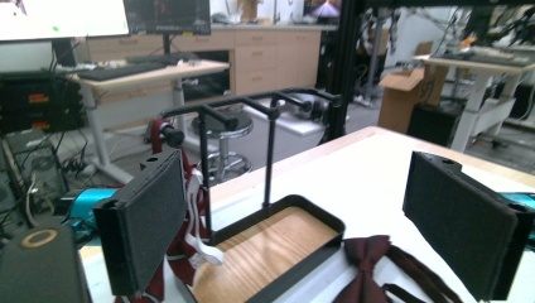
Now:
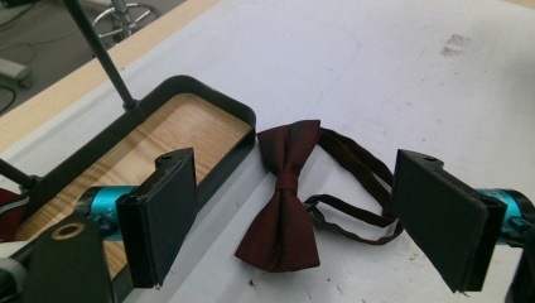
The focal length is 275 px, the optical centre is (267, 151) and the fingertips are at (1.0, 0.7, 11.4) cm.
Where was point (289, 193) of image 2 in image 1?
[368, 274]
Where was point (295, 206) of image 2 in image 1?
[373, 284]
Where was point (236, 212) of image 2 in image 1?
[327, 286]
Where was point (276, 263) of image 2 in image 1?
out of view
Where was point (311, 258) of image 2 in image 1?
out of view
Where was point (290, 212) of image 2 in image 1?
[370, 287]
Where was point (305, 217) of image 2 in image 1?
[381, 294]
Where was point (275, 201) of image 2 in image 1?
[359, 278]
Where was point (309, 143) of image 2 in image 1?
[382, 248]
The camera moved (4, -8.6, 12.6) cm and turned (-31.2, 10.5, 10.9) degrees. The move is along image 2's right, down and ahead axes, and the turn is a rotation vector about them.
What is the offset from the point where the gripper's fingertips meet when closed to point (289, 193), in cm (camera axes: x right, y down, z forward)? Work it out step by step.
In image 1: (368, 274)
Lens distortion: small
With the camera's turn undone = (368, 274) rotated by (31.2, -10.5, -10.9) degrees = (314, 101)
Shift in y = 101 - 193 = -92 px
Pixels from centre = 101 - 151 = -50 px
Depth = (focal length × move down - pixels from centre × move ahead) / shift = (275 × (-8.6) - (-50) × 12.6) / (-92) = (-2365 - (-630)) / (-92) = -1735 / (-92) = 18.9 cm
Right of the camera = (x - centre x) × depth / focal length = (289 - 267) × 18.9 / 275 = 1.5 cm
Down from the camera = (y - centre y) × depth / focal length = (193 - 151) × 18.9 / 275 = 2.9 cm
From the fingertips = (right, down, depth) - fingertips = (1.5, 2.9, 18.9) - (1.0, 0.7, 11.4) = (0.5, 2.2, 7.5) cm
If I closed now, would that point be between the fingertips? no
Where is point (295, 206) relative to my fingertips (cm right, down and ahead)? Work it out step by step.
In image 1: (373, 284)
Lens distortion: small
With the camera's turn undone = (373, 284) rotated by (31.2, -10.5, -10.9) degrees = (318, 108)
Shift in y = 108 - 206 = -98 px
Pixels from centre = 108 - 151 = -43 px
Depth = (focal length × move down - pixels from centre × move ahead) / shift = (275 × (-8.6) - (-43) × 12.6) / (-98) = (-2365 - (-541.8)) / (-98) = -1823.2 / (-98) = 18.6 cm
Right of the camera = (x - centre x) × depth / focal length = (295 - 267) × 18.6 / 275 = 1.9 cm
Down from the camera = (y - centre y) × depth / focal length = (206 - 151) × 18.6 / 275 = 3.7 cm
From the fingertips = (right, down, depth) - fingertips = (1.9, 3.7, 18.6) - (1.0, 0.7, 11.4) = (0.9, 3.0, 7.2) cm
If I closed now, would that point be between the fingertips? no
